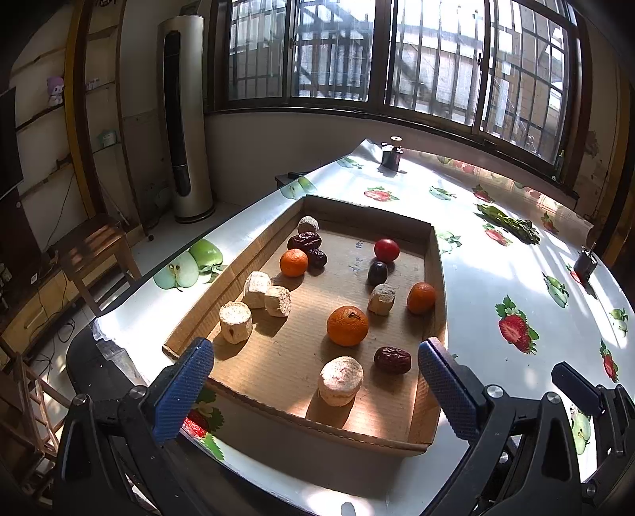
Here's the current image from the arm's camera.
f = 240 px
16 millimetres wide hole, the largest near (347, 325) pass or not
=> no
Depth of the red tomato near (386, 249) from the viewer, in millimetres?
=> The red tomato near (386, 249) sits about 284 millimetres away.
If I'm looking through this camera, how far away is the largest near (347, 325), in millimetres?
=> Looks like 189 millimetres.
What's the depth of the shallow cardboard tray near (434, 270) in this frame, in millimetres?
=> Approximately 260 millimetres.
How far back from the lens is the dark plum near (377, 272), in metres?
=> That's 0.255 metres.
